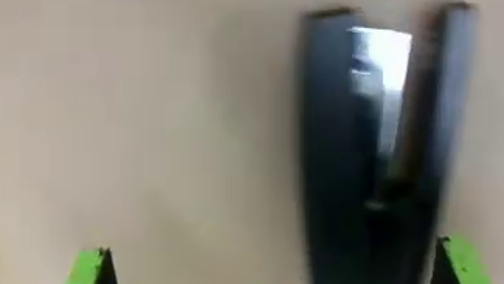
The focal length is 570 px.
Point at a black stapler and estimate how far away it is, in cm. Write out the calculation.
Pixel: (379, 171)
Endpoints: (300, 164), (447, 178)
Apparent size = √((447 - 300)² + (178 - 164)²) = 148 px
True size ≈ 4.7 cm
Distance from the camera = focal length · true size / apparent size = 570 · 4.7 / 148 = 18.1 cm
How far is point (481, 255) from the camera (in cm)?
20.2
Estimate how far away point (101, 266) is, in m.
0.129
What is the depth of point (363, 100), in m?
0.172
